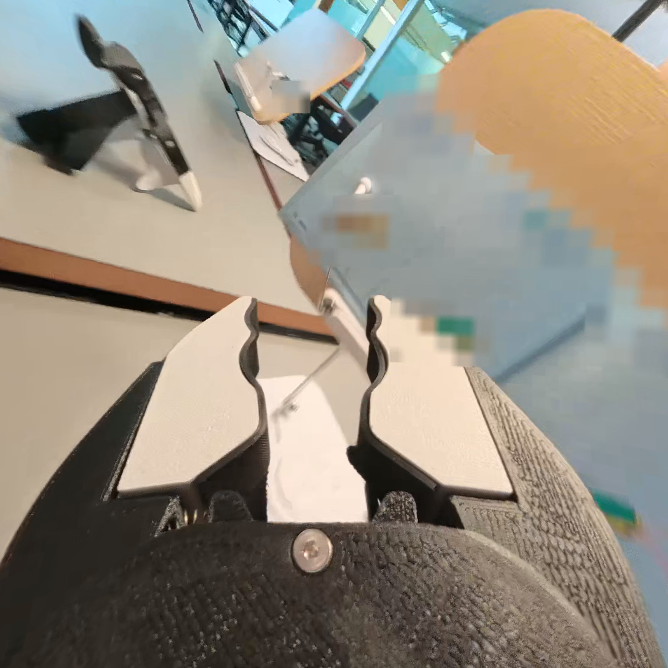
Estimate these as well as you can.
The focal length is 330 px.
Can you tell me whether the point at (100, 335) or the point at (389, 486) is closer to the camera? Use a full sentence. Between the point at (389, 486) and the point at (100, 335), the nearer to the camera turns out to be the point at (389, 486).
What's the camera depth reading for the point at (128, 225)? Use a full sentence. The point at (128, 225) has a depth from the camera of 314mm.
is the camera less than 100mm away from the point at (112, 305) no
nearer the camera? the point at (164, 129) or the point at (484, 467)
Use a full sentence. Comparing how far the point at (164, 129) and the point at (484, 467) are from the camera, the nearer is the point at (484, 467).
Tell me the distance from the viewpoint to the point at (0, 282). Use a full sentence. The camera sees the point at (0, 282) at a depth of 251mm.
